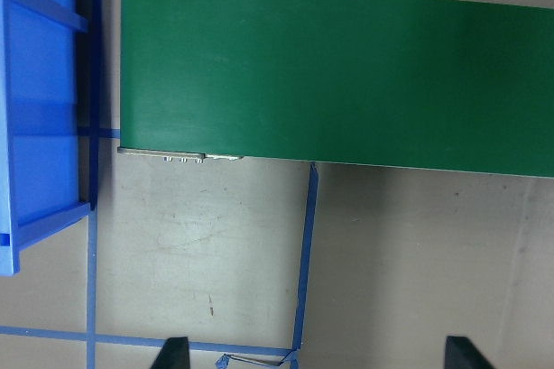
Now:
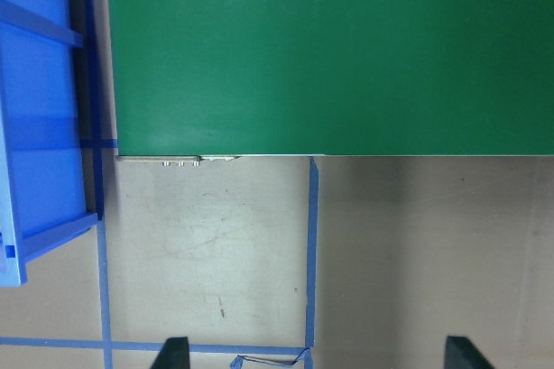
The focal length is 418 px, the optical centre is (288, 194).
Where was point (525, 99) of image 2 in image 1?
[526, 122]
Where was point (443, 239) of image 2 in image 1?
[434, 250]
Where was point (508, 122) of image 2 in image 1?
[508, 142]
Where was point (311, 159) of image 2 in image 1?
[312, 163]
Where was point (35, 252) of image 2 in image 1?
[28, 241]
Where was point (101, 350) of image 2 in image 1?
[84, 342]
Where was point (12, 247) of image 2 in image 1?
[6, 235]
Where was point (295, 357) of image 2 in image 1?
[281, 358]
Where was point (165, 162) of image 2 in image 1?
[168, 158]
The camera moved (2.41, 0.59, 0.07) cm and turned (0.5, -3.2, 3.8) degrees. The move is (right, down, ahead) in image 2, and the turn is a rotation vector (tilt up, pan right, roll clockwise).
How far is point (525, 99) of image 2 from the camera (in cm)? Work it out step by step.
Match in image 1: (526, 122)
Lens distortion: small
With the camera's turn undone = (526, 122) rotated by (-0.5, 3.2, -3.8) degrees = (552, 106)
Disparity in x = 552 - 525 = 27 px
Pixels from centre = 552 - 288 = 264 px
Depth = (focal length * move right - pixels from centre * move ahead) / disparity = (418 * 2.41 - 264 * 0.07) / 27 = (1007.38 - 18.48) / 27 = 988.9 / 27 = 36.6 cm
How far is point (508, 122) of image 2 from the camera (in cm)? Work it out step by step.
Match in image 1: (508, 142)
Lens distortion: small
With the camera's turn undone = (508, 142) rotated by (-0.5, 3.2, -3.8) degrees = (534, 128)
Disparity in x = 534 - 508 = 26 px
Pixels from centre = 534 - 288 = 246 px
Depth = (focal length * move right - pixels from centre * move ahead) / disparity = (418 * 2.41 - 246 * 0.07) / 26 = (1007.38 - 17.22) / 26 = 990.16 / 26 = 38.1 cm
